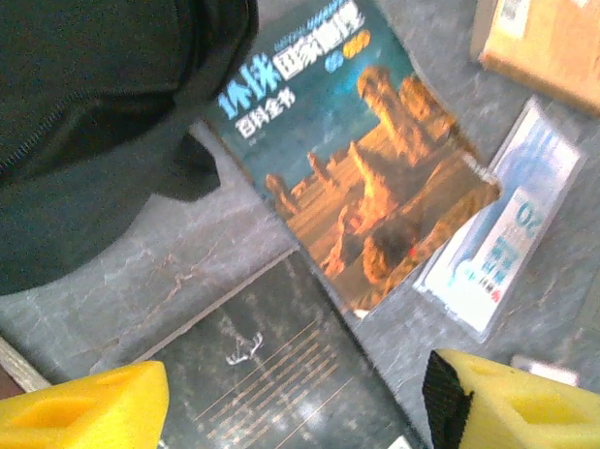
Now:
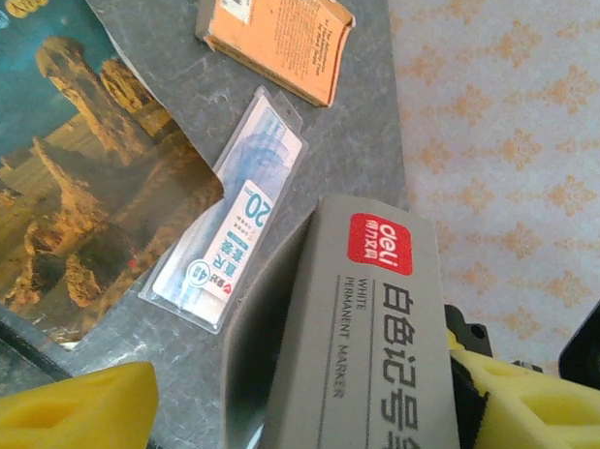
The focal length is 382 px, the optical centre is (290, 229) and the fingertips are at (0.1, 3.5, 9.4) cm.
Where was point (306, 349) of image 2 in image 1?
out of view
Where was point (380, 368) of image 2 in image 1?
out of view
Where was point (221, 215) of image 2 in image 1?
[491, 220]
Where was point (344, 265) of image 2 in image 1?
out of view
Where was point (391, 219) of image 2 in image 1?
out of view
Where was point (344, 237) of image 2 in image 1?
out of view
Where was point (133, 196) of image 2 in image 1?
[417, 192]
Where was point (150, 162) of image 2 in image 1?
[432, 163]
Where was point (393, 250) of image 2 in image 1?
out of view
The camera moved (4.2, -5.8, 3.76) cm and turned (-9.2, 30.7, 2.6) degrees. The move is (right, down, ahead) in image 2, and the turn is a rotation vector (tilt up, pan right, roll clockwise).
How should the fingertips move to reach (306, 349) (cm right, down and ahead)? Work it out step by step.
Match in image 1: out of view, so can't triangulate
Depth by eye ≈ 7.3 cm
Right of the camera = (x - centre x) * depth / focal length = (306 - 290) * 7.3 / 382 = 0.3 cm
Down from the camera = (y - centre y) * depth / focal length = (349 - 229) * 7.3 / 382 = 2.3 cm
Offset = (right, down, depth) - fingertips = (0.3, 2.3, 7.3) - (0.1, 3.5, 9.4) = (0.2, -1.2, -2.1) cm
Between the fingers? no
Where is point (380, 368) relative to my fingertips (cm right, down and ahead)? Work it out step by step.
Match in image 1: out of view, so can't triangulate
Depth by eye ≈ 7.4 cm
Right of the camera = (x - centre x) * depth / focal length = (380 - 290) * 7.4 / 382 = 1.7 cm
Down from the camera = (y - centre y) * depth / focal length = (368 - 229) * 7.4 / 382 = 2.7 cm
Offset = (right, down, depth) - fingertips = (1.7, 2.7, 7.4) - (0.1, 3.5, 9.4) = (1.6, -0.8, -2.0) cm
Between the fingers? maybe
